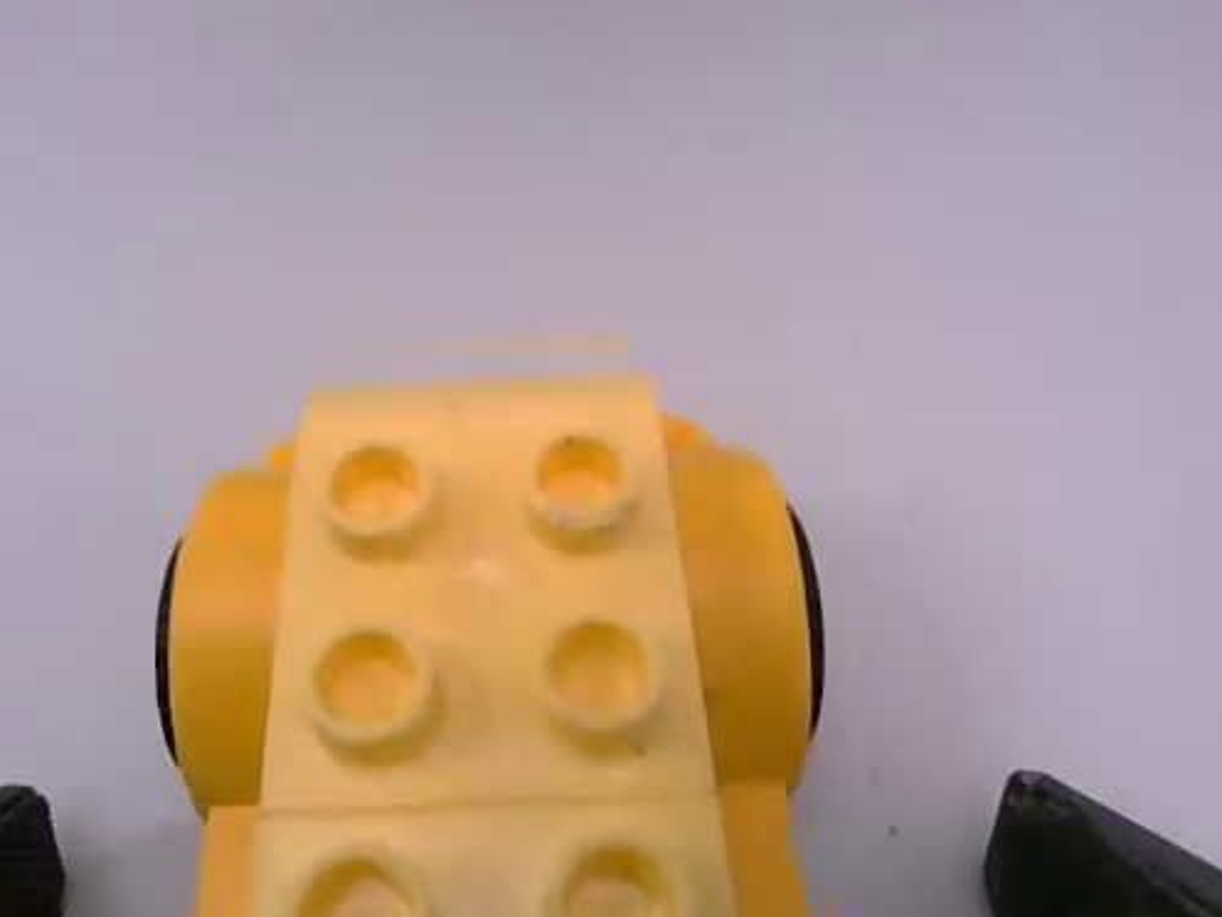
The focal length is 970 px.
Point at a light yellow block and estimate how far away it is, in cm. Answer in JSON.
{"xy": [469, 521], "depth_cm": 7.8}
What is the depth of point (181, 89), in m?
0.177
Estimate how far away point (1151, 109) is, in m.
0.166
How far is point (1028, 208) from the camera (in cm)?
15.3
